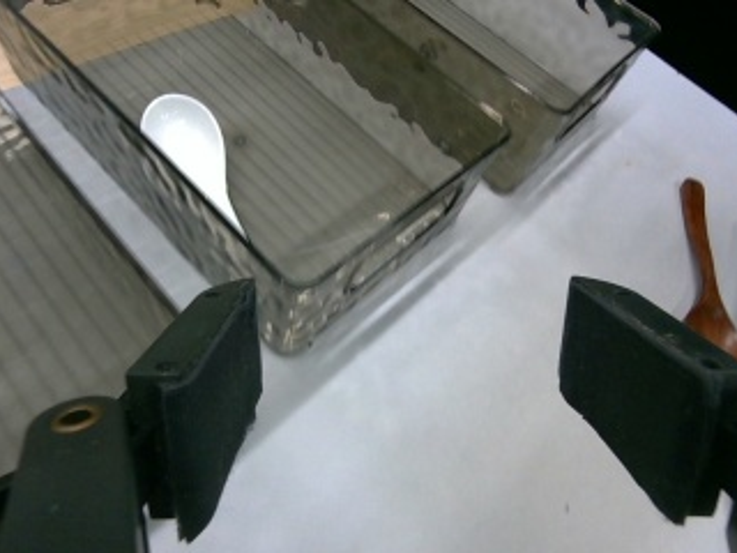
distance from camera to the point at (533, 427)? Answer in a sentence. Answer: I'd estimate 26.2 cm.
How do the point at (576, 240) and the point at (583, 132) compare, which is closer to the camera? Answer in a sentence. Answer: That's the point at (576, 240).
How far does the point at (583, 132) sit from the point at (215, 240)? Tell me briefly. Answer: Somewhere around 31.1 cm.
For this photo, is the point at (21, 346) or the point at (81, 173) closer to the camera? Tell me briefly. Answer: Should be the point at (21, 346).
